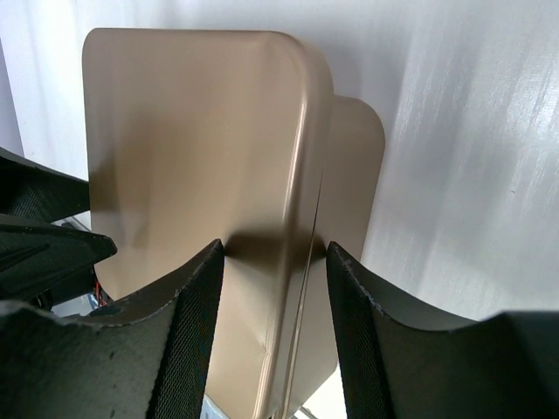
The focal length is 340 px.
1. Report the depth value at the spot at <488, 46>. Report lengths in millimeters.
It's about 126 mm away.
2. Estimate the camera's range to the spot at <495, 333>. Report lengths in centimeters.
That's 3.8 cm.
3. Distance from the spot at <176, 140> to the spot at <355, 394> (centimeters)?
Straight line: 12.7 cm.
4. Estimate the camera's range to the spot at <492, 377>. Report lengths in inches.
1.5 in, roughly.
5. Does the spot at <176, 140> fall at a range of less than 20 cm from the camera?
yes
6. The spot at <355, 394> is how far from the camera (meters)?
About 0.090 m from the camera.
